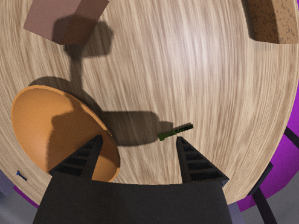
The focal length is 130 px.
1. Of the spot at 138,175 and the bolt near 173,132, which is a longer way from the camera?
The spot at 138,175.
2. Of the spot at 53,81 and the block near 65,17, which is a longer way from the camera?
The spot at 53,81.
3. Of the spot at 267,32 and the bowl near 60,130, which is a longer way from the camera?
The bowl near 60,130.
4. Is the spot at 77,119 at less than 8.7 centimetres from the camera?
Nope
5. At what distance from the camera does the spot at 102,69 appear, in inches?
That's 5 inches.
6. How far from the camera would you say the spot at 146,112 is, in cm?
The spot at 146,112 sits about 15 centimetres away.
